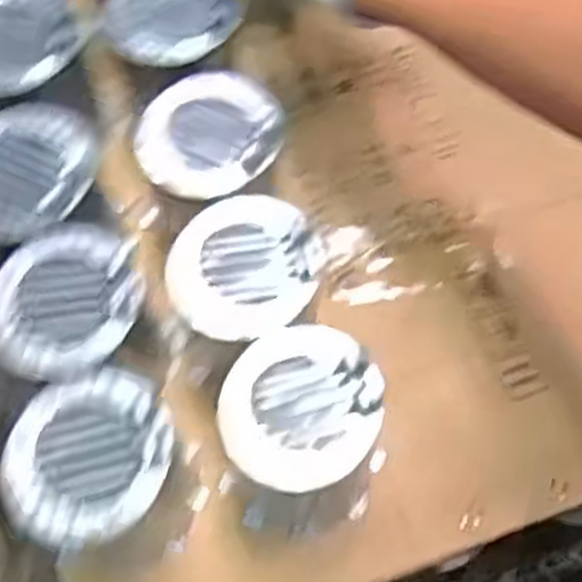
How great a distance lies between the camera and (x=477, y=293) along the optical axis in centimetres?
65.8

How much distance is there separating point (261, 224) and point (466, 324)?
177 mm

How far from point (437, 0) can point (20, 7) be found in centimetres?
29.9

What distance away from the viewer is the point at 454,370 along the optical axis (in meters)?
0.638

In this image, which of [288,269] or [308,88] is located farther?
[308,88]

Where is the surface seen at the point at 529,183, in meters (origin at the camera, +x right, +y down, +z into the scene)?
(0.181, -0.082, 0.688)

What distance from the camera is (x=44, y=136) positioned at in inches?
23.23

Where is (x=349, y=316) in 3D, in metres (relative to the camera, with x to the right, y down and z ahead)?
(0.041, 0.018, 0.648)

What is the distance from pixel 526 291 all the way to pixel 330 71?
23.9 centimetres

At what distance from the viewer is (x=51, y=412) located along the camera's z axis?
525 millimetres

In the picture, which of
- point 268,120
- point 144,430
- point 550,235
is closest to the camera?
point 144,430

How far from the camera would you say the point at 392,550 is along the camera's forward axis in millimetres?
590

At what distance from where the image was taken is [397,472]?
0.610 m

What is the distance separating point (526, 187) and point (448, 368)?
157 mm

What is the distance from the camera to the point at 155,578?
1.922ft

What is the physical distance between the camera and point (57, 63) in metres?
0.613

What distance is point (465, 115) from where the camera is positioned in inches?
28.06

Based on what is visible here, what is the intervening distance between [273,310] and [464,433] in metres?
0.171

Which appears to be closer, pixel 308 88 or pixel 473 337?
pixel 473 337

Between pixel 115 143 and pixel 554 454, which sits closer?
pixel 554 454

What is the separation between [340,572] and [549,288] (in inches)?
9.63

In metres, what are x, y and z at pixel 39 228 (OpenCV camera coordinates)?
(-0.152, -0.038, 0.565)

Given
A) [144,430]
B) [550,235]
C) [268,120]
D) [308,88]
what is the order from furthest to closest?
[308,88] → [550,235] → [268,120] → [144,430]
